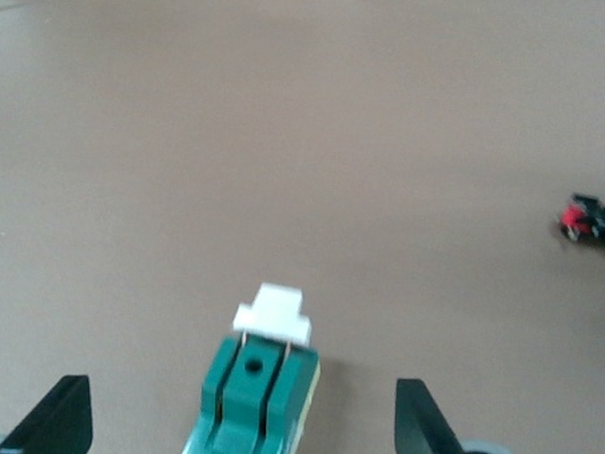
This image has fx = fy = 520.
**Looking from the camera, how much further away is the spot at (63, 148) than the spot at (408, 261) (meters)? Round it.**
I'd say 0.11 m.

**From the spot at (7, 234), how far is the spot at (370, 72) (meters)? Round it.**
Around 0.35 m, point to point.

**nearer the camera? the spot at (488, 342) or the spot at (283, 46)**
Should be the spot at (488, 342).

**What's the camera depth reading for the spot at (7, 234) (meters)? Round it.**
0.38 m.

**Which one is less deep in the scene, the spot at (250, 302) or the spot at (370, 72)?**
I'd say the spot at (250, 302).

